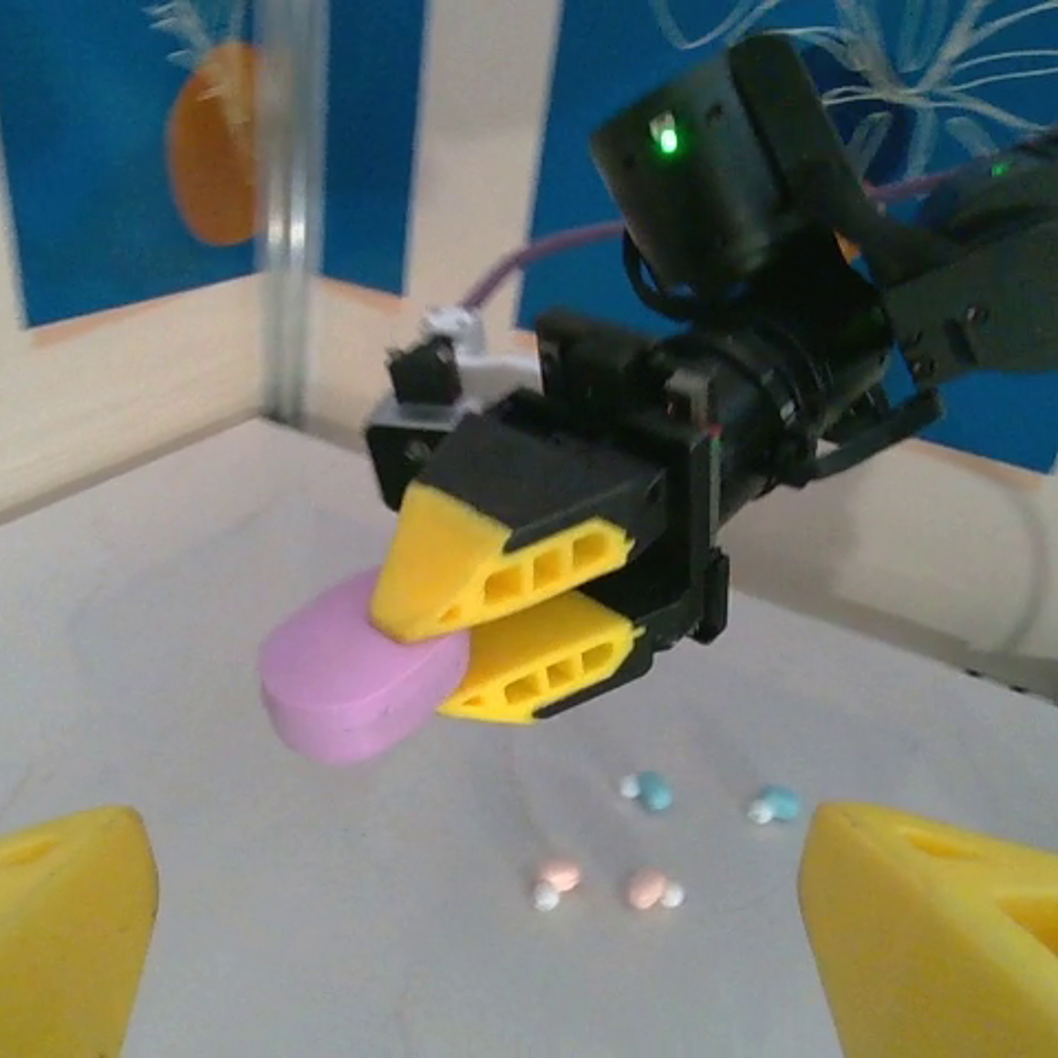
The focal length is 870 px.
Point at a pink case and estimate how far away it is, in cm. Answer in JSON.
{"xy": [347, 693], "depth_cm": 19.9}
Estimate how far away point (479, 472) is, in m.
0.219
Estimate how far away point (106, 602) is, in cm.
55.7
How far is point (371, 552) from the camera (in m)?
0.647
